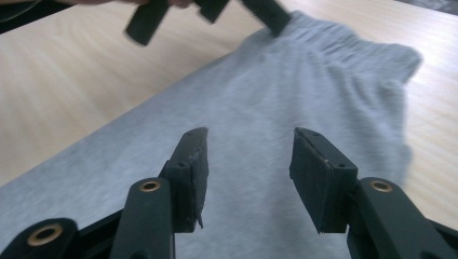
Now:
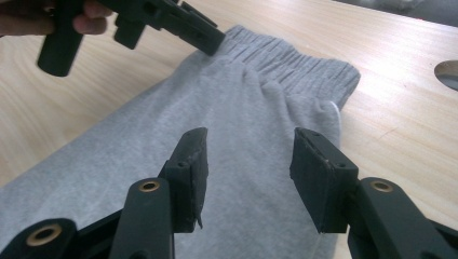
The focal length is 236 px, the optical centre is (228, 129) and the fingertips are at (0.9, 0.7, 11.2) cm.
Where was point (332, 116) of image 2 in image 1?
[397, 92]
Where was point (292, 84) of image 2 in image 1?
[355, 65]
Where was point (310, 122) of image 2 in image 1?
[376, 98]
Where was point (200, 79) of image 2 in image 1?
[264, 56]
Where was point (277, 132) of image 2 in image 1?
[342, 105]
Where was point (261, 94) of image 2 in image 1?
[325, 71]
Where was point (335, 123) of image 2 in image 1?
[401, 98]
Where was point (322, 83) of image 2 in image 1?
[385, 65]
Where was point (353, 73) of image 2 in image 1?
[415, 58]
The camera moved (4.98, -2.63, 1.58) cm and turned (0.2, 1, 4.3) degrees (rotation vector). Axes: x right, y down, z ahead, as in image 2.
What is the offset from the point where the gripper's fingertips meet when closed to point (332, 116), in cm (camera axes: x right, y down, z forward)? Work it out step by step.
Same point in image 1: (397, 92)
Lens distortion: small
With the camera's turn undone = (397, 92) rotated by (-0.2, -1, -4.3) degrees = (388, 81)
Disparity in x = 388 - 332 = 56 px
Pixels from centre = 388 - 228 = 160 px
Depth = (focal length · move right - pixels from centre · move ahead) / disparity = (236 · 4.98 - 160 · 1.58) / 56 = (1175.28 - 252.8) / 56 = 922.48 / 56 = 16.5 cm
Right of the camera = (x - centre x) · depth / focal length = (332 - 228) · 16.5 / 236 = 7.3 cm
Down from the camera = (y - centre y) · depth / focal length = (116 - 129) · 16.5 / 236 = -0.9 cm
Offset = (right, down, depth) - fingertips = (7.3, -0.9, 16.5) - (0.9, 0.7, 11.2) = (6.4, -1.6, 5.3) cm
Between the fingers? no
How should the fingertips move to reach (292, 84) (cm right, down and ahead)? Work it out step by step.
Same point in image 1: (355, 65)
Lens distortion: small
With the camera's turn undone = (355, 65) rotated by (-0.2, -1, -4.3) degrees = (345, 57)
Disparity in x = 345 - 292 = 53 px
Pixels from centre = 345 - 228 = 117 px
Depth = (focal length · move right - pixels from centre · move ahead) / disparity = (236 · 4.98 - 117 · 1.58) / 53 = (1175.28 - 184.86) / 53 = 990.42 / 53 = 18.7 cm
Right of the camera = (x - centre x) · depth / focal length = (292 - 228) · 18.7 / 236 = 5.1 cm
Down from the camera = (y - centre y) · depth / focal length = (84 - 129) · 18.7 / 236 = -3.6 cm
Offset = (right, down, depth) - fingertips = (5.1, -3.6, 18.7) - (0.9, 0.7, 11.2) = (4.2, -4.3, 7.5) cm
Between the fingers? no
